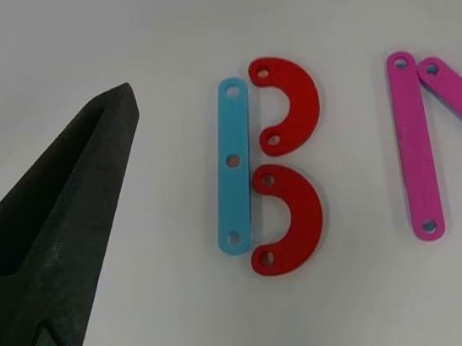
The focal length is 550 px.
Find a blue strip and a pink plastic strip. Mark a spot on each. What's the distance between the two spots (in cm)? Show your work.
Blue strip: at (234, 182), depth ~ 35.2 cm
Pink plastic strip: at (445, 82), depth ~ 37.2 cm
Difference across the image ~ 15.5 cm
Depth difference = 37.2 - 35.2 = 2.0 cm
Total distance = sqrt(difference across the image**2 + depth difference**2) = sqrt(15.5**2 + 2.0**2) = 15.6 cm
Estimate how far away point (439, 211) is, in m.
0.340
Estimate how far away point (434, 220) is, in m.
0.339
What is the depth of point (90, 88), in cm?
39.7
